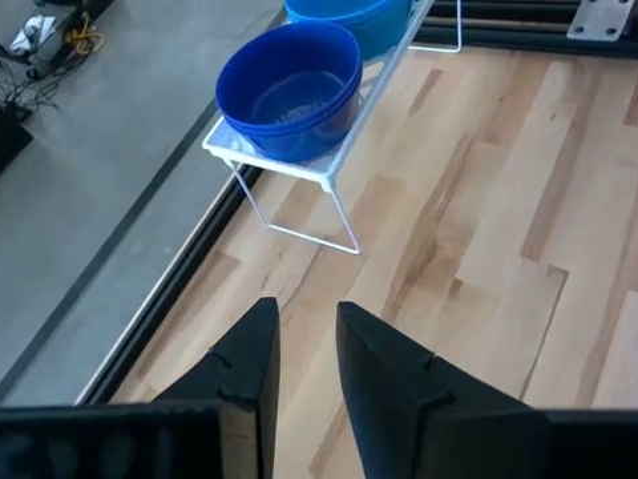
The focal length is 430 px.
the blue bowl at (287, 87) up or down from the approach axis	up
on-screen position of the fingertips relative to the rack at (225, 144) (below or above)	below
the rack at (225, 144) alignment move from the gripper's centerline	2.1 inches to the left; 0.2 inches up
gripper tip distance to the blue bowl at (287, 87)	13.0 inches
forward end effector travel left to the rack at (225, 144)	11.9 inches
